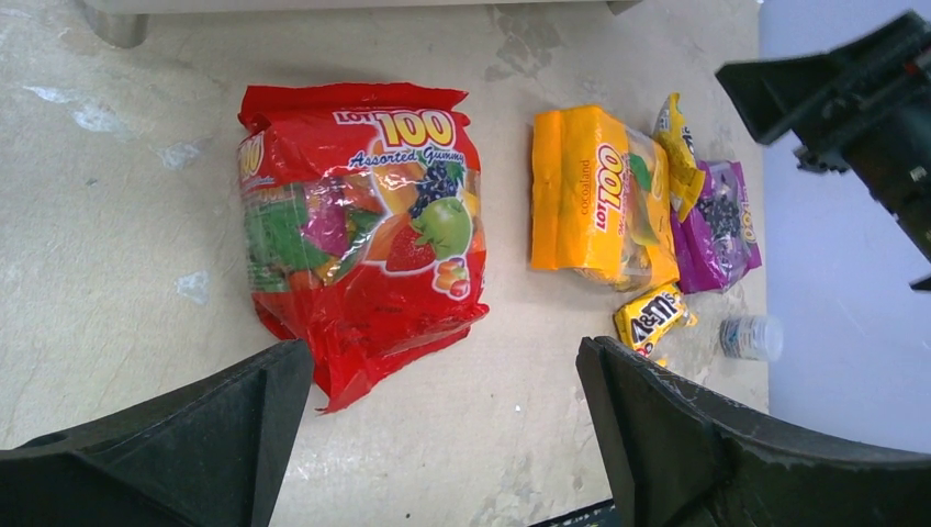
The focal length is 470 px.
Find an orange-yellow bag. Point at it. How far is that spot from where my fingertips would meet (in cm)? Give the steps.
Where the fingertips would meet: pixel (447, 347), depth ≈ 14.8 cm
Orange-yellow bag: pixel (603, 235), depth ≈ 35.9 cm
Forward = object depth − fingertip depth = 35.9 − 14.8 = 21.1 cm
Right of the fingertips ≈ 10.7 cm
Down from the fingertips ≈ -5.0 cm
Distance = √(forward² + right² + down²) = √(21.1² + 10.7² + (-5.0)²) = 24.2 cm
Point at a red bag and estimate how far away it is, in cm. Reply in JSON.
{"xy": [360, 156], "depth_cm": 22.5}
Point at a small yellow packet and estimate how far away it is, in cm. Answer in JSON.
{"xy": [670, 132], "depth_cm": 47.3}
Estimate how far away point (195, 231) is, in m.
0.248
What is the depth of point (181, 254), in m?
0.243
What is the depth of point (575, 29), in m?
0.463
